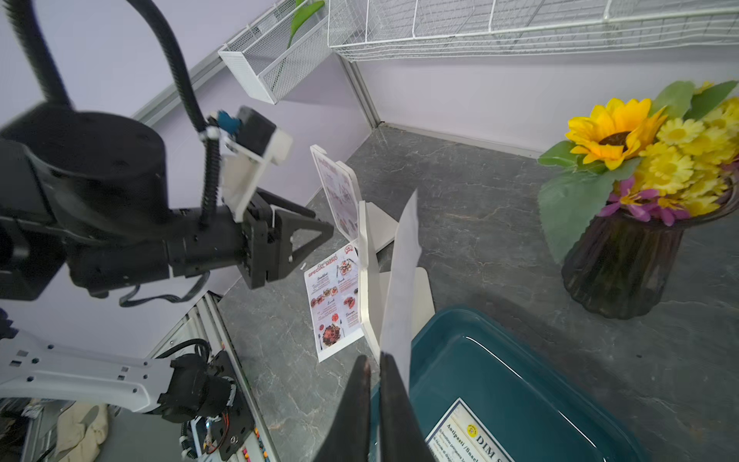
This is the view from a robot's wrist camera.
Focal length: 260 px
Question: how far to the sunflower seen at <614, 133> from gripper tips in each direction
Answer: Right 22.1 centimetres, up 5.1 centimetres and forward 18.6 centimetres.

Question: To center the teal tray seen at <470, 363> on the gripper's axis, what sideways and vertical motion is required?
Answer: Right 14.5 centimetres and down 25.4 centimetres.

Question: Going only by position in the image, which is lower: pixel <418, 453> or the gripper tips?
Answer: Pixel <418, 453>.

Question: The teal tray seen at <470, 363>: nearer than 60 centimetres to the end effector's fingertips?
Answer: Yep.

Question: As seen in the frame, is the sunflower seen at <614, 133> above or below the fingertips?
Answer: Above.

